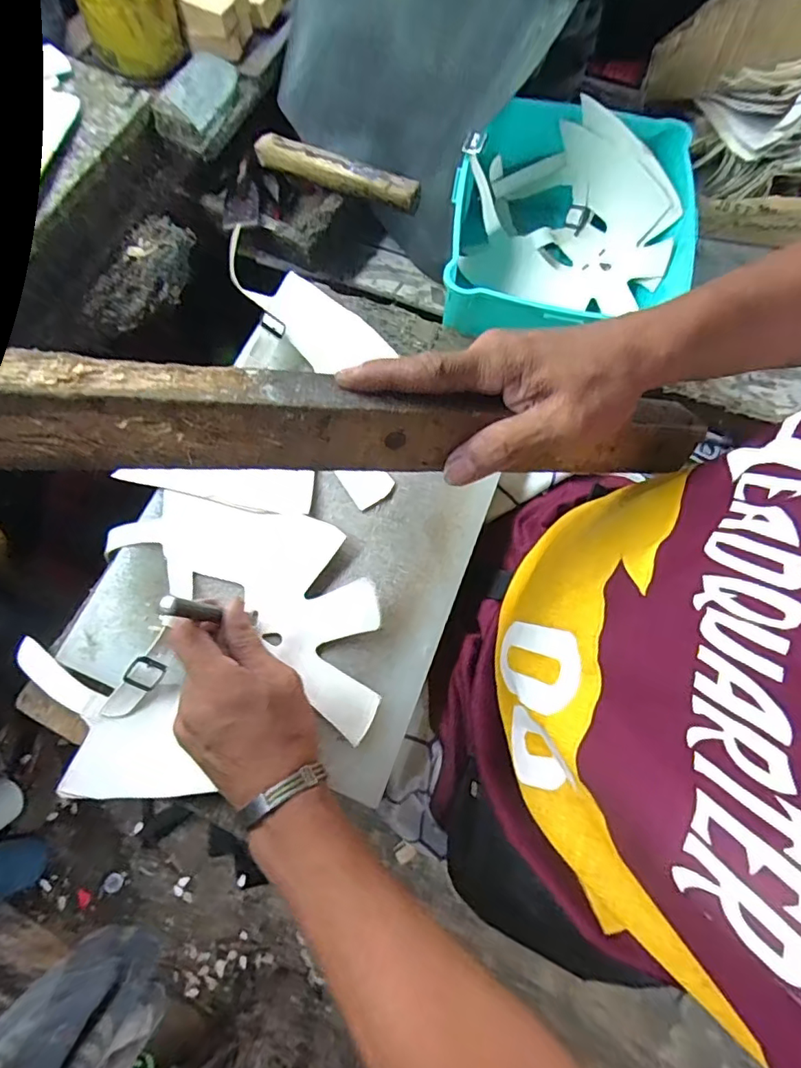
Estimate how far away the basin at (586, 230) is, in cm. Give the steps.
Edges: (453, 216), (698, 216)
Physical span ≈ 28.6 cm
Span in the image = 698 − 453 = 245 px
Focal length ≈ 540 px
Distance = focal length × physical span / span in the image = 540 × 28.6 / 245 = 63.0 cm
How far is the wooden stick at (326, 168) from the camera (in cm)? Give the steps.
Edges: (254, 146), (417, 200)
Physical span ≈ 19.7 cm
Span in the image = √((417 − 254)² + (200 − 146)²) = 172 px
Distance = focal length × physical span / span in the image = 540 × 19.7 / 172 = 61.8 cm
